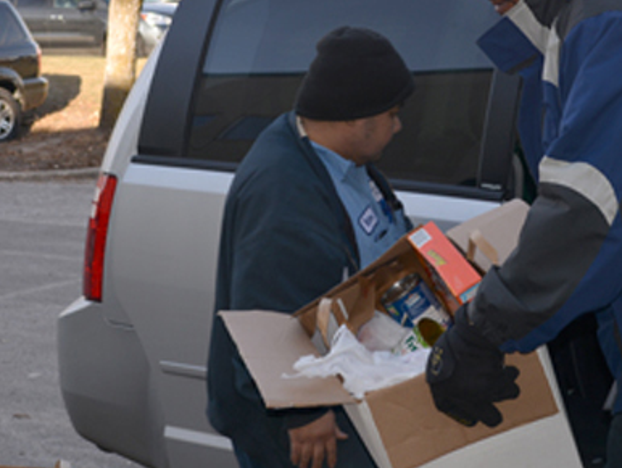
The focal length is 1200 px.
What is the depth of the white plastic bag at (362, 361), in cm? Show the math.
Edge pixels: (281, 377), (428, 348)
Actual span ≈ 28.0 cm
Span in pixels = √((428 − 281)² + (377 − 348)²) = 150 px
Distance = focal length × actual span ÷ span in pixels = 1200 × 28.0 ÷ 150 = 224.0 cm
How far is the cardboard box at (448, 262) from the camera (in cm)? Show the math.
Edge pixels: (424, 224), (469, 300)
Actual span ≈ 17.3 cm
Span in pixels = √((469 − 424)² + (300 − 224)²) = 88 px
Distance = focal length × actual span ÷ span in pixels = 1200 × 17.3 ÷ 88 = 235.9 cm
